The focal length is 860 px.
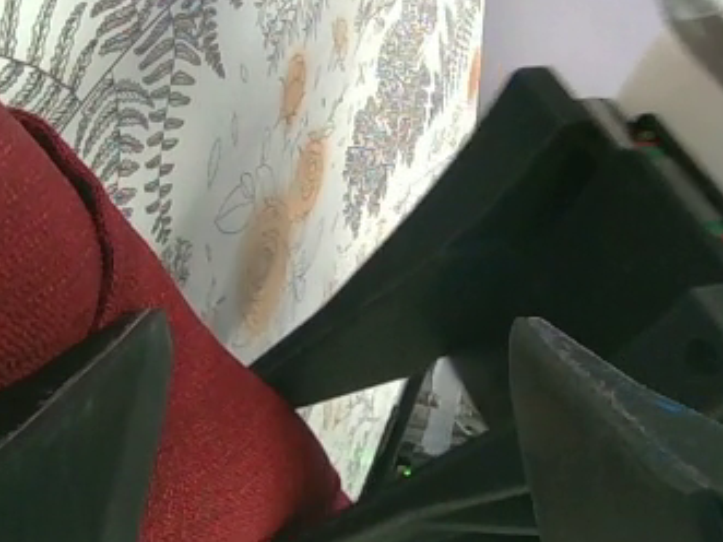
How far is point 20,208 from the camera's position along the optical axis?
0.103m

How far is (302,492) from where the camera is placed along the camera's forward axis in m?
0.216

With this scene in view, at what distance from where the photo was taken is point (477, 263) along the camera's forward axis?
8.68 inches

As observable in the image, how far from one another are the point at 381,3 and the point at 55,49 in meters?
0.212

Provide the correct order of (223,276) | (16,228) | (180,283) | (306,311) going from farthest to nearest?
(306,311)
(223,276)
(180,283)
(16,228)

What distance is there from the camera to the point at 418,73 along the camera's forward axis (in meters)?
0.425

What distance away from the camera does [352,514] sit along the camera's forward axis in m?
0.197

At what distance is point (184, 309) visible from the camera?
0.165 m

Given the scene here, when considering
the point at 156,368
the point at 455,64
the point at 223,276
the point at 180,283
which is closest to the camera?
the point at 156,368

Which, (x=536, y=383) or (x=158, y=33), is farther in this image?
(x=158, y=33)

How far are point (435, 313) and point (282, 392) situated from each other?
46 millimetres

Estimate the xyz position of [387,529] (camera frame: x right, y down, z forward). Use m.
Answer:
(0.006, 0.058, 0.195)

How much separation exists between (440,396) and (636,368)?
45.2 cm

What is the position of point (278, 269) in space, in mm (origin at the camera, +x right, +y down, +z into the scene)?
(-27, -1, 282)

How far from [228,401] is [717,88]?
0.123 metres

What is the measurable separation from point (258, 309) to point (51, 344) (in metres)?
0.158

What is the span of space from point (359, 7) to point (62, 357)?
8.95 inches

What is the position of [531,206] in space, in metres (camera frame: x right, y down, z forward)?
(0.042, -0.016, 0.211)

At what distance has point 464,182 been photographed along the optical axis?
211 mm

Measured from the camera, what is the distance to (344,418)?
0.414 metres

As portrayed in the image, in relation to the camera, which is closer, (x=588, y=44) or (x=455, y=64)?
(x=455, y=64)

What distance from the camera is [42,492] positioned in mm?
93

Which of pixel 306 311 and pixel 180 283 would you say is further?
pixel 306 311
